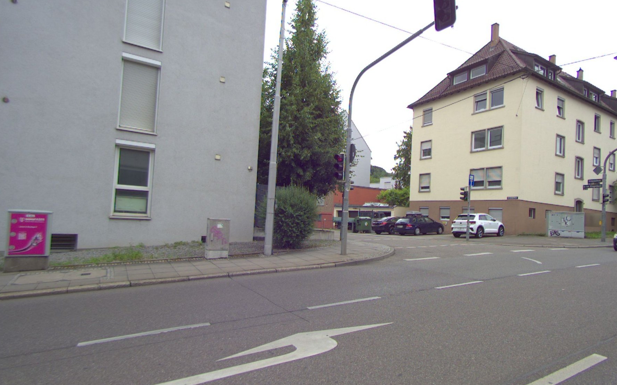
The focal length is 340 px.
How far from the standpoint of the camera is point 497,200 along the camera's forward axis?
974 inches

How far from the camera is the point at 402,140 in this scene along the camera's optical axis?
49.0 m

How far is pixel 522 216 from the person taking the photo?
24049mm

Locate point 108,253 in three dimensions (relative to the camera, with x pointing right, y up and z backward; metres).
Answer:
(-5.48, -1.61, -9.36)

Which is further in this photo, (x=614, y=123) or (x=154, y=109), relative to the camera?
(x=614, y=123)

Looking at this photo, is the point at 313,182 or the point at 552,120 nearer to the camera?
the point at 313,182

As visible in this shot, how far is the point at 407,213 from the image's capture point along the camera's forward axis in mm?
32090

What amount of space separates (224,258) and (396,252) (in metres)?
5.90

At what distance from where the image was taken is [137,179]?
11.4m

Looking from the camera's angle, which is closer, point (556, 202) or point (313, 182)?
point (313, 182)

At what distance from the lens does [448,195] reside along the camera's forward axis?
28359mm

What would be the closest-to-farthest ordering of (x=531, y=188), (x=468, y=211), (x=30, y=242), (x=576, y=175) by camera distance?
(x=30, y=242), (x=468, y=211), (x=531, y=188), (x=576, y=175)

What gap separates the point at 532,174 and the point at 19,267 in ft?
93.8

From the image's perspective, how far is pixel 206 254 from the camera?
9432mm

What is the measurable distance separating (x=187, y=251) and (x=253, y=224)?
400cm

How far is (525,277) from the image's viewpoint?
7532mm

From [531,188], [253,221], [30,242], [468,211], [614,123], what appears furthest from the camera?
[614,123]

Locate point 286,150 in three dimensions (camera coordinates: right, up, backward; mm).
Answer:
(-886, 1595, -13570)

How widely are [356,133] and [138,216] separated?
152 ft

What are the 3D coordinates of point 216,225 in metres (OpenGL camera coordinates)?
(-2.58, -0.88, -9.59)

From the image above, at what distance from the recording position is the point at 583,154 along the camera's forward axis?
29047 mm

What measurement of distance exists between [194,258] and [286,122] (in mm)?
6940

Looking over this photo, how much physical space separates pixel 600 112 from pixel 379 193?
76.0 ft
